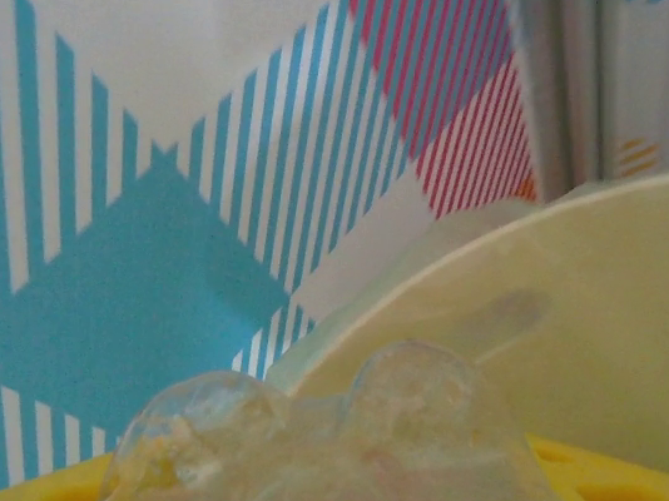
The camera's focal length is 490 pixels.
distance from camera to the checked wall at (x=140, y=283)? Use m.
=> 0.167 m
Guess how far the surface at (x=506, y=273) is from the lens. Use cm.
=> 13.8 cm
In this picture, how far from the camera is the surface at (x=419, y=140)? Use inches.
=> 9.3 in
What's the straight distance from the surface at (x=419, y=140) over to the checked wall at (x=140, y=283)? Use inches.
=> 5.6 in
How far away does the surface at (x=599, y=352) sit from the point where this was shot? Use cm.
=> 17.0 cm
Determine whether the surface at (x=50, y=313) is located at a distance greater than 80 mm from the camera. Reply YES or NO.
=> YES
